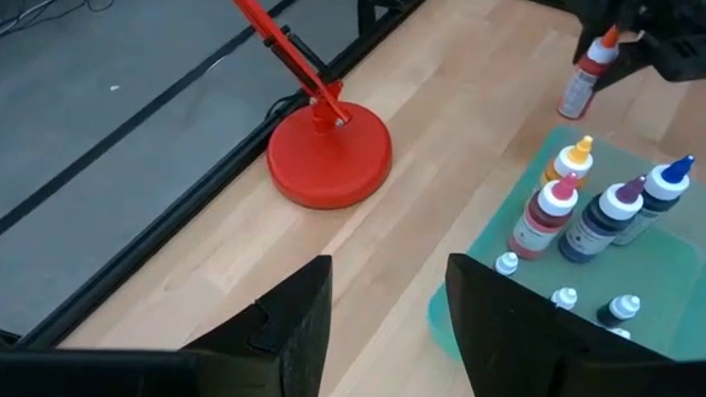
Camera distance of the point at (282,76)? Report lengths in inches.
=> 74.9 inches
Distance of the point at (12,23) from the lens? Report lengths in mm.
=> 2240 millimeters
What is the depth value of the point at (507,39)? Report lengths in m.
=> 0.596 meters
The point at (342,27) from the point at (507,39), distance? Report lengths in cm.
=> 166.5 centimeters
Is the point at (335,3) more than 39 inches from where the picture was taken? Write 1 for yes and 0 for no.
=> 1
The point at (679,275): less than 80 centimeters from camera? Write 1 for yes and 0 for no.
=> 1
